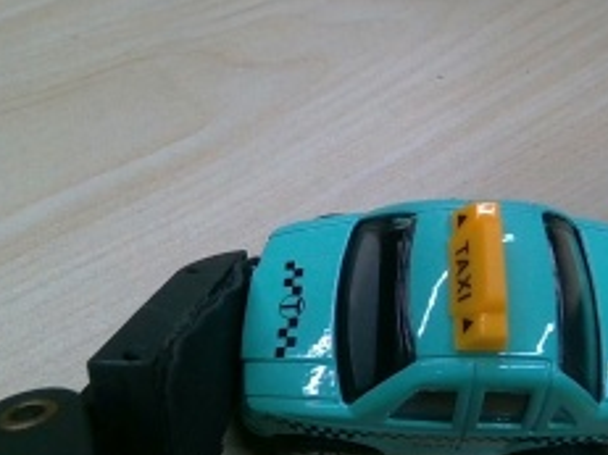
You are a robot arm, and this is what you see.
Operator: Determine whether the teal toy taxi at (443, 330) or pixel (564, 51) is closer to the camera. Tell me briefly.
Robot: The teal toy taxi at (443, 330), I think.
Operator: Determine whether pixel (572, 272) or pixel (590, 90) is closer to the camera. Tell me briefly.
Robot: Pixel (572, 272), I think.
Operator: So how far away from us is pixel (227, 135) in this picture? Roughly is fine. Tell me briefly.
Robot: Close to 5 inches.
